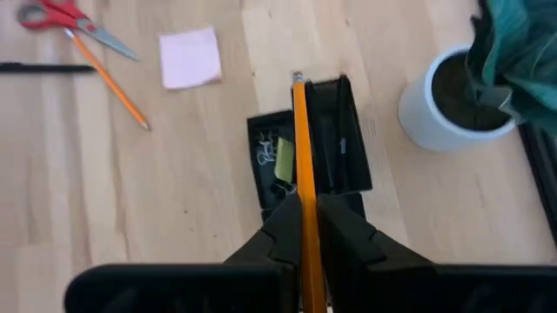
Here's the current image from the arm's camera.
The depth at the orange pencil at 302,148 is 12.4 centimeters.
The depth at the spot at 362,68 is 35.4 centimeters.
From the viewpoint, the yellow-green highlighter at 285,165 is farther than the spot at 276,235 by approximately 24.3 centimeters.
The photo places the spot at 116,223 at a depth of 34.4 centimeters.
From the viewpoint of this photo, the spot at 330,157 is 25.8 centimeters away.
